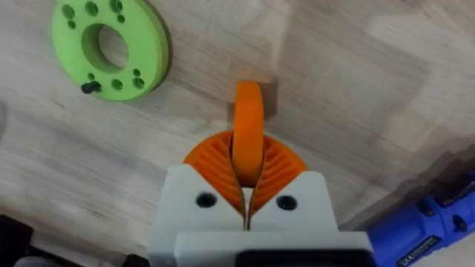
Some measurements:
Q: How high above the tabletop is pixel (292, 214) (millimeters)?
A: Its height is 154 mm.
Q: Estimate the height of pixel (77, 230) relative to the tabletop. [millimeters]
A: It's 0 mm up.
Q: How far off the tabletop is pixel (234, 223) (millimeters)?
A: It's 159 mm up.
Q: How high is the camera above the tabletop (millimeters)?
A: It's 226 mm up.
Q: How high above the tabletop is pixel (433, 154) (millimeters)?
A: Its height is 0 mm.
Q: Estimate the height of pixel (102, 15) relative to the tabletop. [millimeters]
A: Its height is 22 mm.
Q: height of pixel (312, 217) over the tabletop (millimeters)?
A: It's 155 mm up.
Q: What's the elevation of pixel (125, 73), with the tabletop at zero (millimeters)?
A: It's 21 mm up.
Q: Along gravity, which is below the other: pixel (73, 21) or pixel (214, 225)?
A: It's pixel (73, 21).
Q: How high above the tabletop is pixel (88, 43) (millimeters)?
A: It's 16 mm up.
